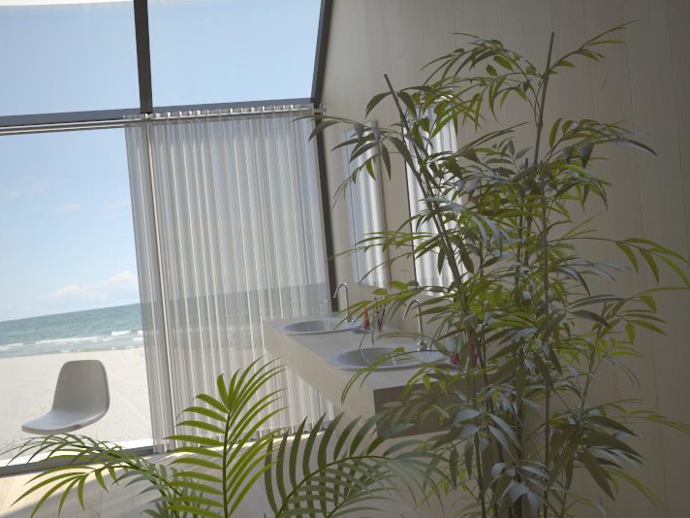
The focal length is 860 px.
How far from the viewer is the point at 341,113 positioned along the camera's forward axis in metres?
5.05

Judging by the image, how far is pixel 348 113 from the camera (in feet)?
16.1

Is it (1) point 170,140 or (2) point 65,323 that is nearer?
(1) point 170,140

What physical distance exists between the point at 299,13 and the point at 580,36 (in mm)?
13469

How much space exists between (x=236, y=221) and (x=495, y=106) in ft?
8.54

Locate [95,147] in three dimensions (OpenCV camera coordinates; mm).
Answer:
(-4448, -1977, 15037)

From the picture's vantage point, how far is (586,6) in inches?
94.7

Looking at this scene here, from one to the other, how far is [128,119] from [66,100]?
10587 mm

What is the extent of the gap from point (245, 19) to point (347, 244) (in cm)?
1105

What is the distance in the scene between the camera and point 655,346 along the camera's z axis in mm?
2276

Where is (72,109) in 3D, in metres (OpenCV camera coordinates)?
(-4.84, -2.65, 14.92)

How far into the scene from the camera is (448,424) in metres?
1.60

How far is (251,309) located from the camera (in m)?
5.41

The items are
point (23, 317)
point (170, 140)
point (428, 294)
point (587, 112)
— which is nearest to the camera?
point (587, 112)

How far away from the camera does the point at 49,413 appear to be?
4868 millimetres

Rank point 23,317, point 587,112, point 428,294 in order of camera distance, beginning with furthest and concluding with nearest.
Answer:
point 23,317 → point 428,294 → point 587,112

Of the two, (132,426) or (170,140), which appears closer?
(170,140)

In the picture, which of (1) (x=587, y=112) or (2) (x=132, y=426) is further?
(2) (x=132, y=426)

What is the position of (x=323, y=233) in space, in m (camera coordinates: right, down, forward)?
(-0.14, -0.16, 5.45)

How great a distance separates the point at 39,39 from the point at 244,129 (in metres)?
10.9

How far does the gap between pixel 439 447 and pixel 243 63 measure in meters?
14.2

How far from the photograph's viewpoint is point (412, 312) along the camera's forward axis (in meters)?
4.16

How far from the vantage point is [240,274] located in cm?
534
